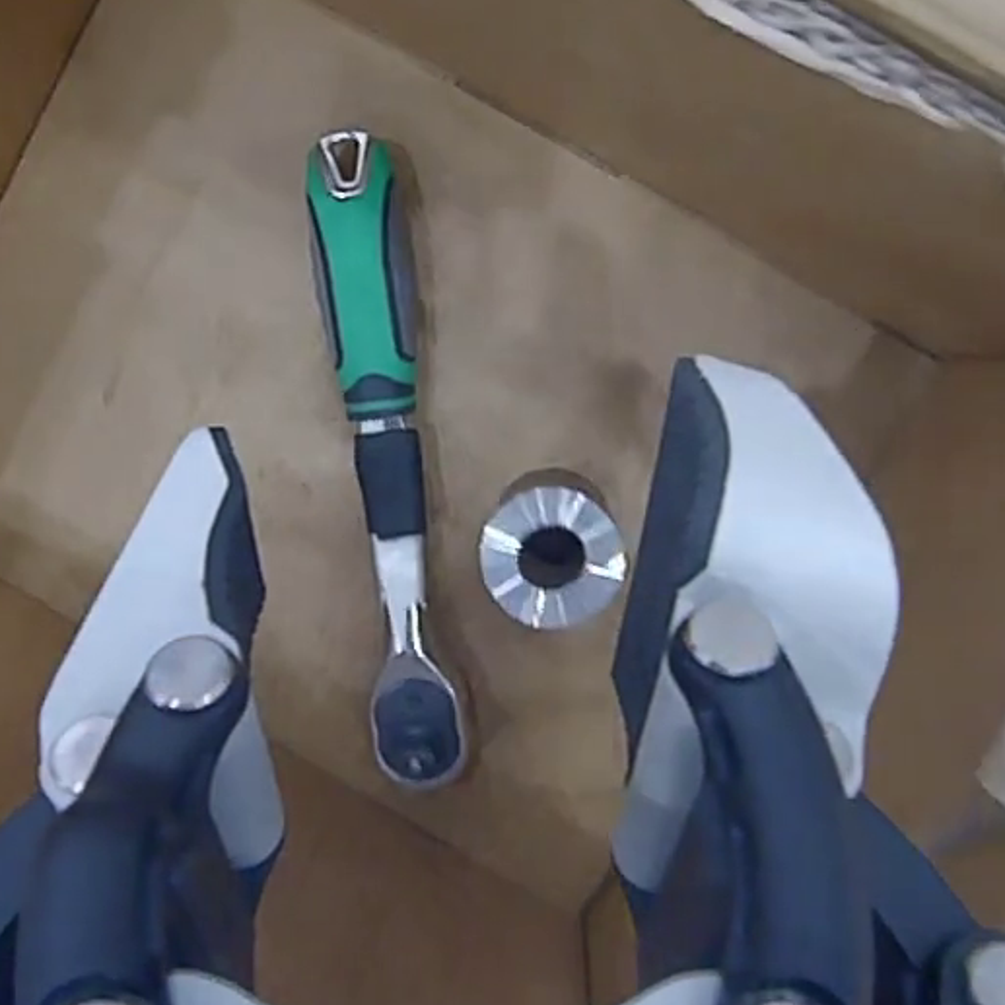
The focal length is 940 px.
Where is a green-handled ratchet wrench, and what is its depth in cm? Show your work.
Location: (354, 189)
Opposite edges: (348, 131), (421, 788)
Apparent size = √((421 − 348)² + (788 − 131)²) = 661 px
Physical size ≈ 20.4 cm
Distance from the camera = focal length × physical size ÷ apparent size = 940 × 20.4 ÷ 661 = 29.0 cm
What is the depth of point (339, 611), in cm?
31.1
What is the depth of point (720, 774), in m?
0.075
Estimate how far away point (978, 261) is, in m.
0.190
